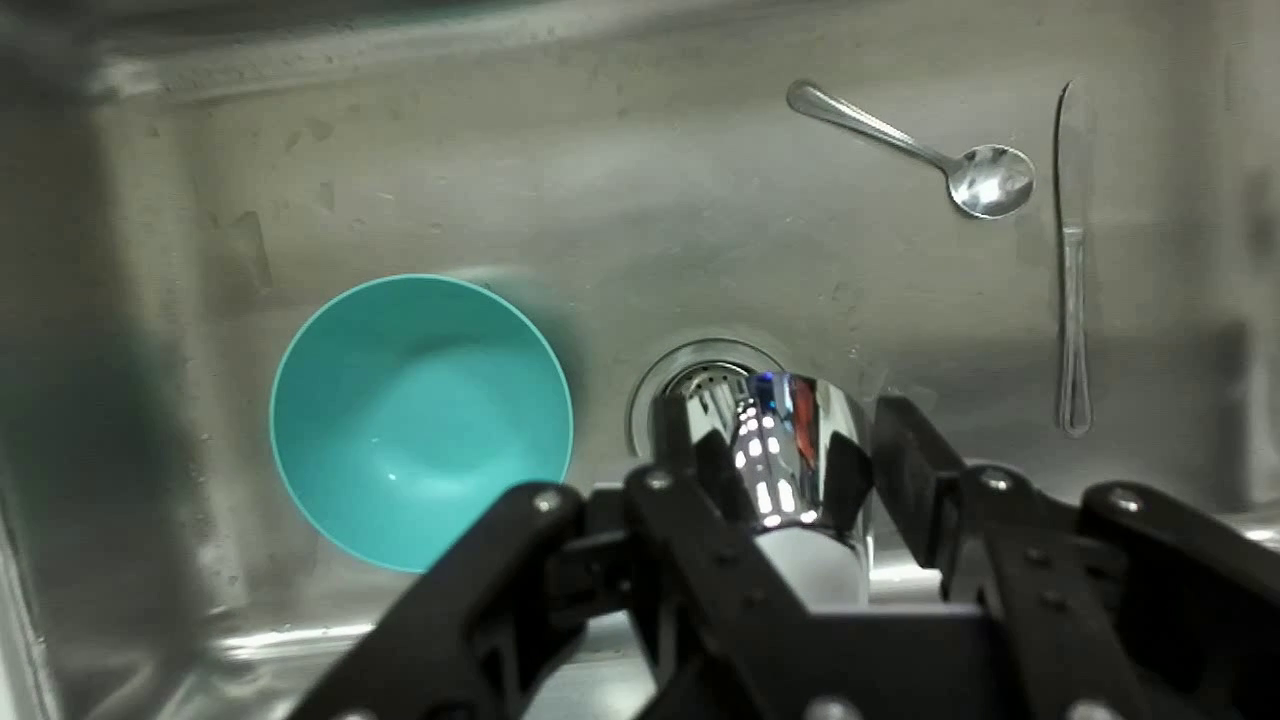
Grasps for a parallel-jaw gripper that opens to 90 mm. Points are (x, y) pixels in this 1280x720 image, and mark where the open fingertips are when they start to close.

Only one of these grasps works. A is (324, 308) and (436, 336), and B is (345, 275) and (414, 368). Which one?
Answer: B

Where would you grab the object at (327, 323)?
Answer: [[351, 277], [405, 366]]

